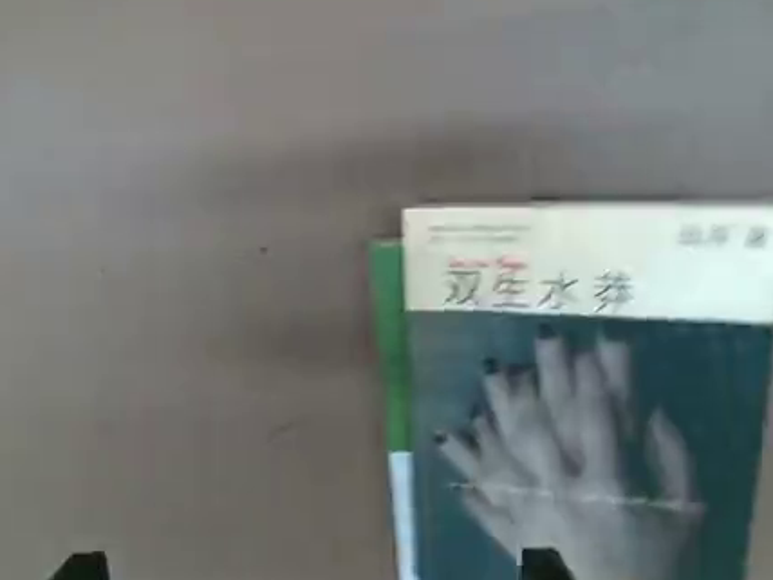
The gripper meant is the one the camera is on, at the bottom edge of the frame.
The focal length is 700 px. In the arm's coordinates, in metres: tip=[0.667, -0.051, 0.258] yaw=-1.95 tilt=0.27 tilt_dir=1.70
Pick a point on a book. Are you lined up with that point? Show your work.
Book: at (587, 342)
Where the gripper would land: (438, 323)
Error right in the picture ≈ 0.071 m
Error up in the picture ≈ -0.005 m
Picture right, in the arm's axes = (cos(yaw), sin(yaw)) = (cos(-1.95), sin(-1.95)) = (-0.370, -0.929)
Picture up, in the arm's axes = (-sin(yaw), cos(yaw)) = (0.929, -0.370)
Move = error right · picture right + error up · picture up = 0.071 · (-0.370, -0.929) + (-0.005) · (0.929, -0.370) = (-0.031, -0.064) m
Target = tip + move = (0.667, -0.051) + (-0.031, -0.064) = (0.636, -0.115) m
Distance to move = √((-0.031)² + (-0.064)²) = 0.071 m
Lined up (within 0.02 m)? 0.071 ≥ 0.02, so no
